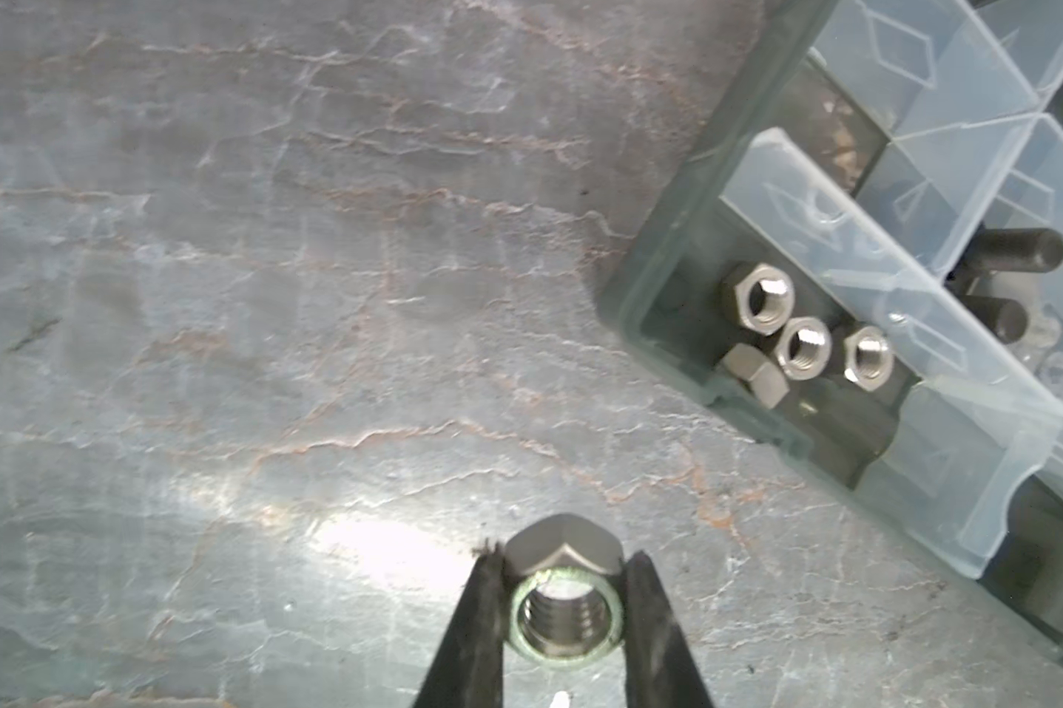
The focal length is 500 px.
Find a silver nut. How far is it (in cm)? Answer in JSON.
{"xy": [757, 290], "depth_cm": 19.1}
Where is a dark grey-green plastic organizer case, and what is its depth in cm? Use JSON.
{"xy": [905, 123], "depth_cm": 19.3}
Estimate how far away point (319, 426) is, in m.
0.169
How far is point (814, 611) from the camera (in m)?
0.223
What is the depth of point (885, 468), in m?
0.210
